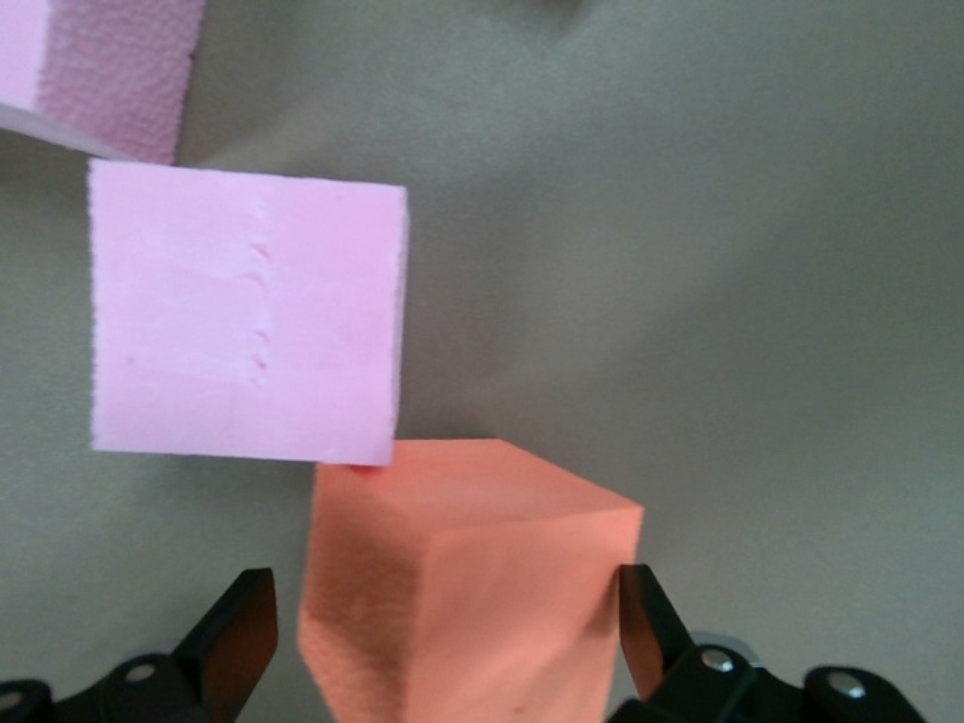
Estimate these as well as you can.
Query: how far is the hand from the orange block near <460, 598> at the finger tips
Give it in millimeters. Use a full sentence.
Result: Measured at the fingertips, my distance to the orange block near <460, 598> is 45 mm.
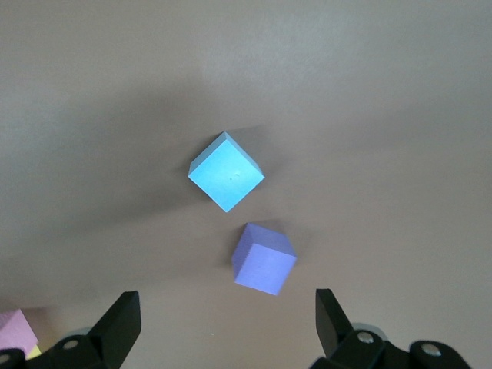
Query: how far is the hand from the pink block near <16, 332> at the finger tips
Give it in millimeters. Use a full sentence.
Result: Measured at the fingertips, my distance to the pink block near <16, 332> is 413 mm.
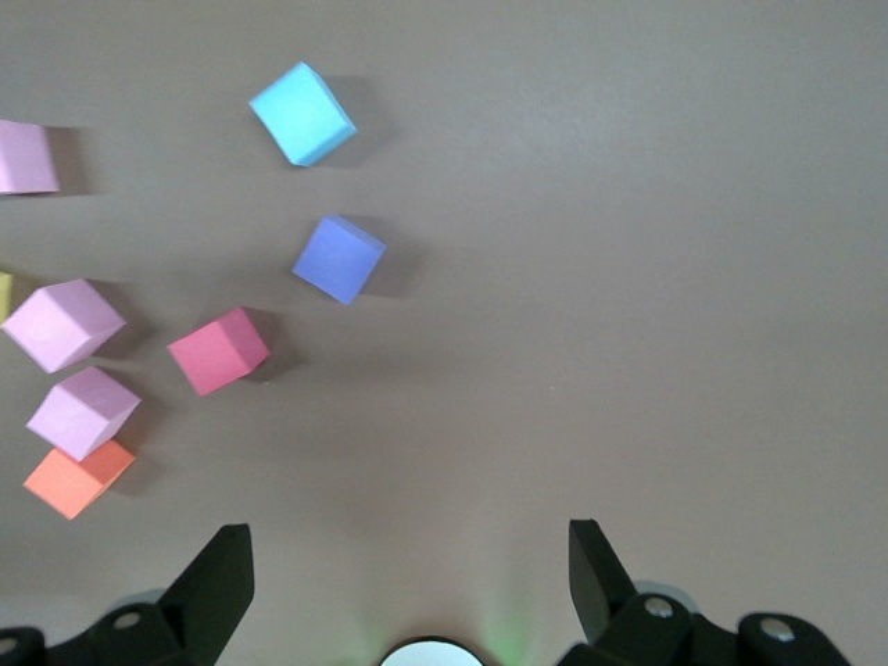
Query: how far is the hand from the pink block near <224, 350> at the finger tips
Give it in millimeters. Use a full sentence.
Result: Measured at the fingertips, my distance to the pink block near <224, 350> is 410 mm.
